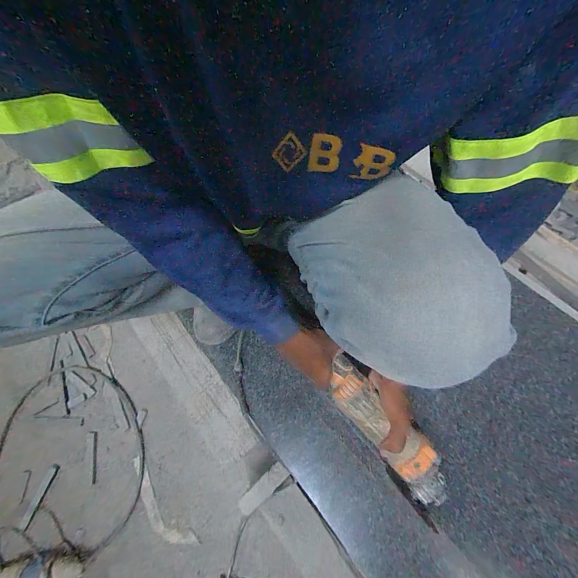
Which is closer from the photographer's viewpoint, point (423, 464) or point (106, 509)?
point (423, 464)

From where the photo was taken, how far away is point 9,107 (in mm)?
159

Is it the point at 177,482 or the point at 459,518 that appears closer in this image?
the point at 459,518

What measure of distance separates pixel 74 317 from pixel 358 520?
0.53 metres

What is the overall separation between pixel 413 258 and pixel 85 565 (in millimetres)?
822

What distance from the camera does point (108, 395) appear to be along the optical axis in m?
0.69

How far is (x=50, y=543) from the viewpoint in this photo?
0.55 meters

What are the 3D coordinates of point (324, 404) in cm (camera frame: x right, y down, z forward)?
(6.9, 22.8, 52.8)

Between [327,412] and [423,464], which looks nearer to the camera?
[423,464]

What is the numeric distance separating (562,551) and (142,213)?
2.500ft

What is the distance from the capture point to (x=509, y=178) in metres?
0.23

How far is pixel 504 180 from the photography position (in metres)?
0.23

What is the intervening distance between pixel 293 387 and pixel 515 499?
414 mm

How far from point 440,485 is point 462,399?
6.60 inches

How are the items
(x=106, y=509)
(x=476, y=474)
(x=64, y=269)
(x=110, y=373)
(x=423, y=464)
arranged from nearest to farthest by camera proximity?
1. (x=64, y=269)
2. (x=423, y=464)
3. (x=476, y=474)
4. (x=106, y=509)
5. (x=110, y=373)

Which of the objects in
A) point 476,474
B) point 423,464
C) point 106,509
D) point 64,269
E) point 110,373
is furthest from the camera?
point 110,373

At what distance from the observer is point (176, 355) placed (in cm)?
60.1

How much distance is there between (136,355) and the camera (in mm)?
737

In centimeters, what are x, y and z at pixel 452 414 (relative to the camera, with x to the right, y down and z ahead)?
(30.8, 23.7, 50.4)

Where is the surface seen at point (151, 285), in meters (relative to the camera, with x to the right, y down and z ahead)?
(-0.194, -0.005, 0.375)

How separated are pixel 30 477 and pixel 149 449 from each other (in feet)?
0.84

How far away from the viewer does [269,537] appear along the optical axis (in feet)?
1.80

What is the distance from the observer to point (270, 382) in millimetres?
551
